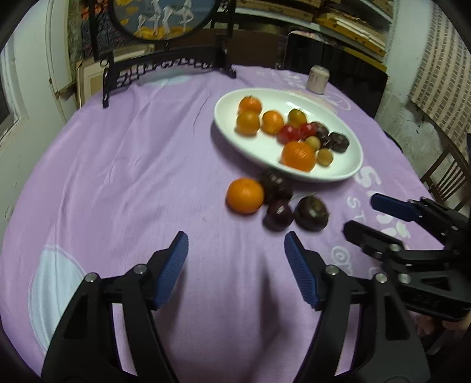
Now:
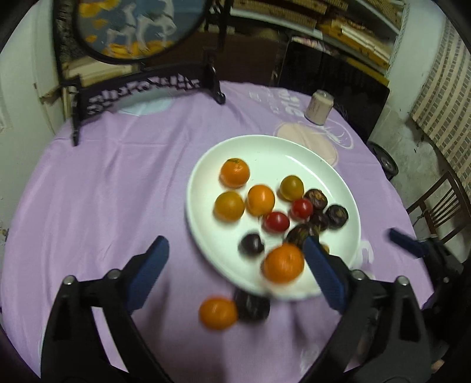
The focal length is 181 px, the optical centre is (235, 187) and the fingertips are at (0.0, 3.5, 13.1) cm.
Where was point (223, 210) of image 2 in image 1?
[243, 122]
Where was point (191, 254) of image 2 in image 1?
[217, 156]
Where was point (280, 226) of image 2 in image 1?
[291, 135]
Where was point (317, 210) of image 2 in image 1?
[321, 133]
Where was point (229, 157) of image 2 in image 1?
[245, 96]
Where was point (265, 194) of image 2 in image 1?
[276, 116]
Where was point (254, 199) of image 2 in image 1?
[268, 119]
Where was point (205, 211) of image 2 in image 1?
[228, 127]
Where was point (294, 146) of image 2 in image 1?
[297, 98]
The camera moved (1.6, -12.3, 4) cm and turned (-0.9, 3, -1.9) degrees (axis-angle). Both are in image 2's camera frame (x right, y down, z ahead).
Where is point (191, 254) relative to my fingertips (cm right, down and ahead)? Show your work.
Match in image 1: (217, 156)
Lens distortion: small
With the camera's turn undone = (217, 156) rotated by (0.9, -3, 1.9) degrees = (208, 152)
Parallax in y = 152 - 254 = -102 px
Pixels from centre = 152 - 187 = -35 px
Depth = (focal length * move down - pixels from centre * move ahead) / parallax = (181 * (-12.3) - (-35) * 4) / (-102) = (-2226.3 - (-140)) / (-102) = -2086.3 / (-102) = 20.5 cm
Right of the camera ~ -5.3 cm
Down from the camera ~ 8.2 cm
From the fingertips = (right, down, depth) - fingertips = (-5.3, 8.2, 20.5) - (0.0, 3.5, 13.1) = (-5.3, 4.7, 7.4) cm
Between the fingers? no
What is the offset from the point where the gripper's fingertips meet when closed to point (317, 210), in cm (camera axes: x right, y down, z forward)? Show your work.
Match in image 1: (321, 133)
Lens distortion: too large to triangulate
Depth by eye ~ 23.8 cm
Right of the camera ~ 11.7 cm
Down from the camera ~ 3.4 cm
From the fingertips = (right, down, depth) - fingertips = (11.7, 3.4, 23.8) - (0.0, 3.5, 13.1) = (11.7, -0.1, 10.7) cm
Between the fingers? no
